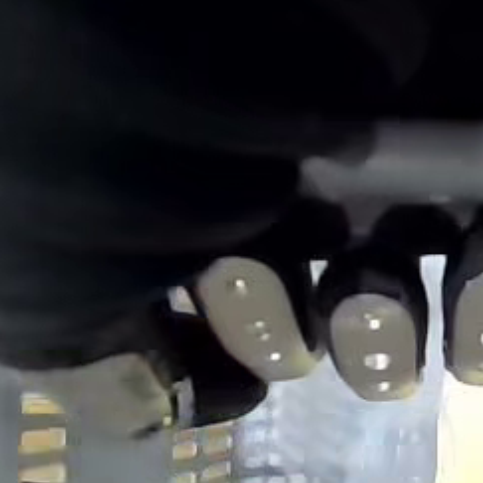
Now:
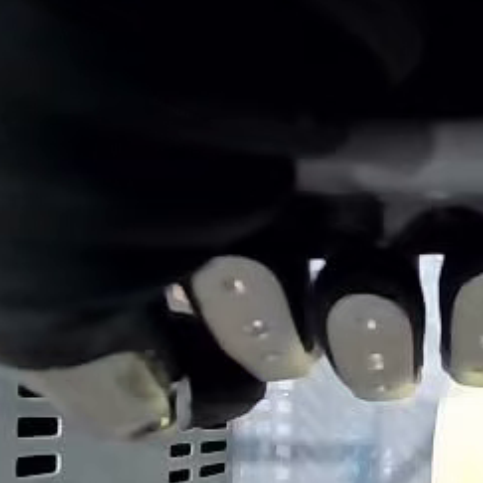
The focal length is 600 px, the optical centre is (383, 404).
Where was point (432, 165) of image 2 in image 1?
moved
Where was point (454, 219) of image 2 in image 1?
on the gripper
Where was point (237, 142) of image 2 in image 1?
on the gripper
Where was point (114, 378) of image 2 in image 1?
on the gripper
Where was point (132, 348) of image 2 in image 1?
on the gripper
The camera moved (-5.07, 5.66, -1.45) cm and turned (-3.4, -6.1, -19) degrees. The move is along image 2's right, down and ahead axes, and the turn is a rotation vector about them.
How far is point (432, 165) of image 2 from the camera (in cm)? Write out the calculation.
Same point in image 1: it moved, so can't triangulate
Depth by eye ≈ 7.3 cm
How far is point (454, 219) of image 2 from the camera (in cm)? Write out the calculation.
Same point in image 1: it moves with the camera, so can't triangulate
Depth by eye ≈ 8.0 cm
